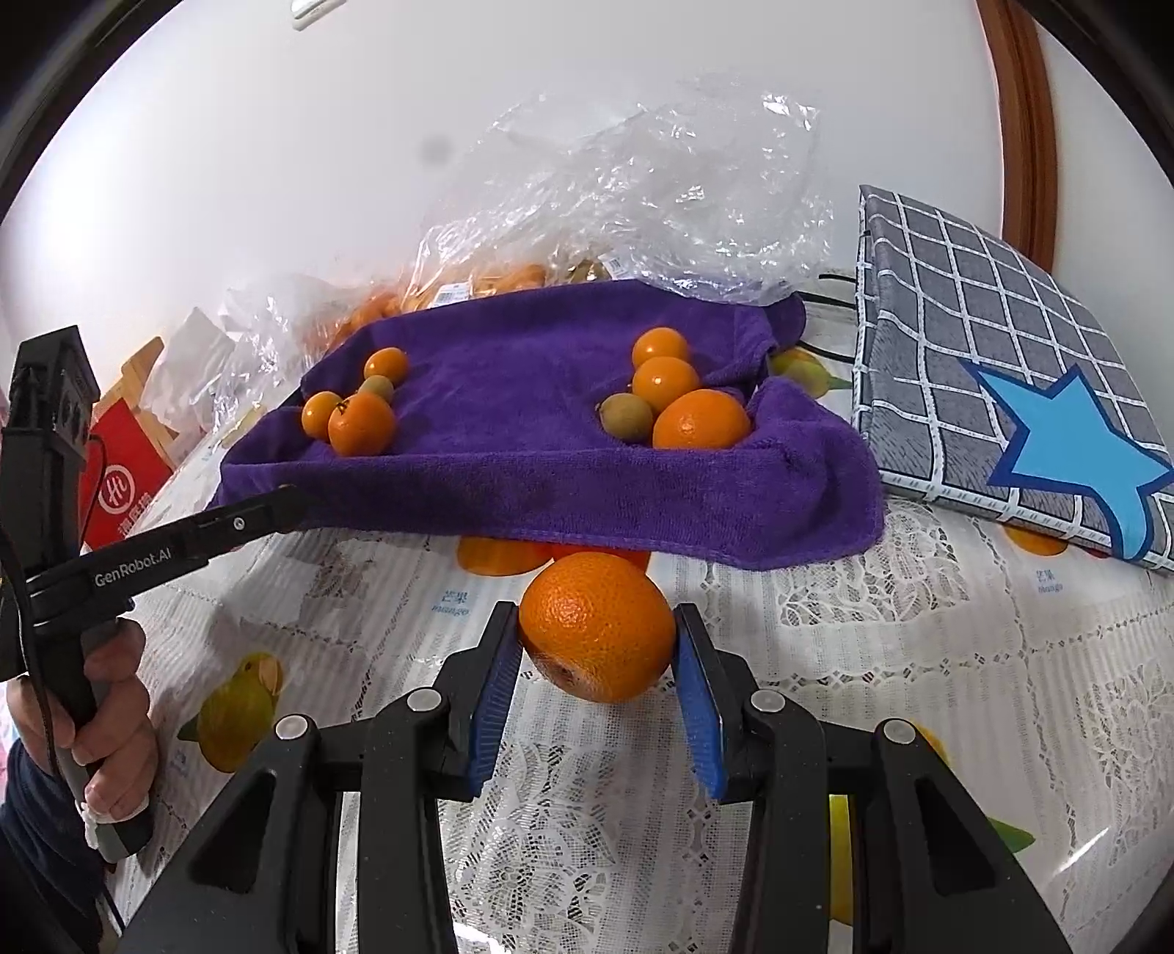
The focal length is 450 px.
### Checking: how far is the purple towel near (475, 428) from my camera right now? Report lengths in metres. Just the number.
0.247

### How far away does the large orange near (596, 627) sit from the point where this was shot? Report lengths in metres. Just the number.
0.101

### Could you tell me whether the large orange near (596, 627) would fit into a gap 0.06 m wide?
Yep.

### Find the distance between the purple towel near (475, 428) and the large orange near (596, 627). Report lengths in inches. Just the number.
6.9

